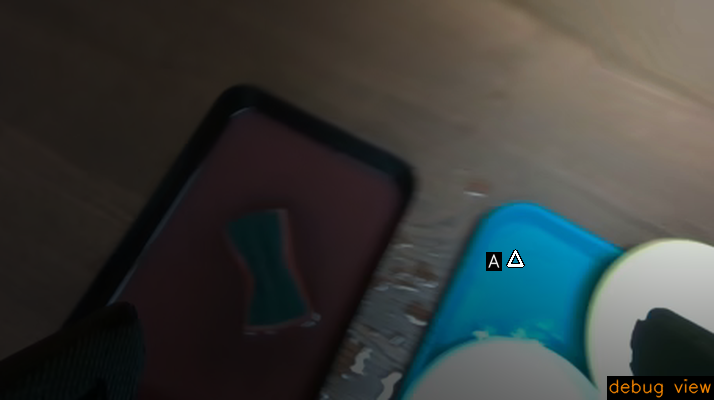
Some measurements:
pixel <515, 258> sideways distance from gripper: 113 mm to the right.
